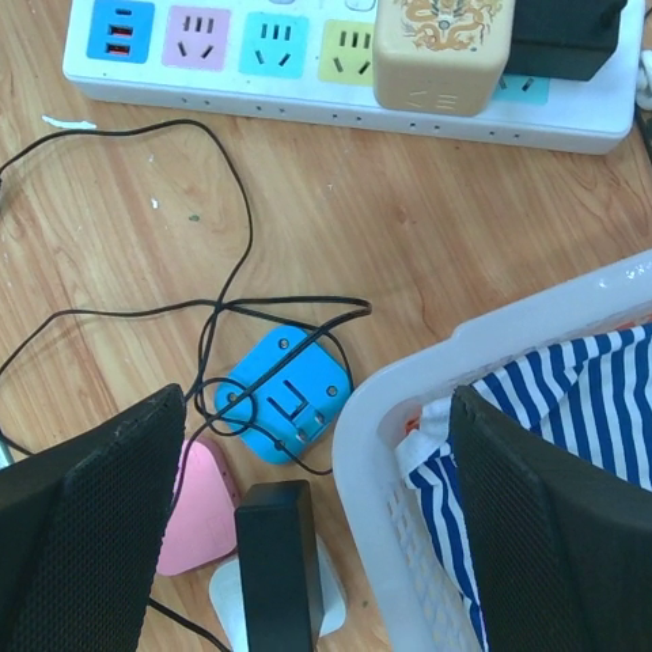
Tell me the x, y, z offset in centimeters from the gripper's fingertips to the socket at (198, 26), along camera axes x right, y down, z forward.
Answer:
(-6.9, -17.6, 15.9)
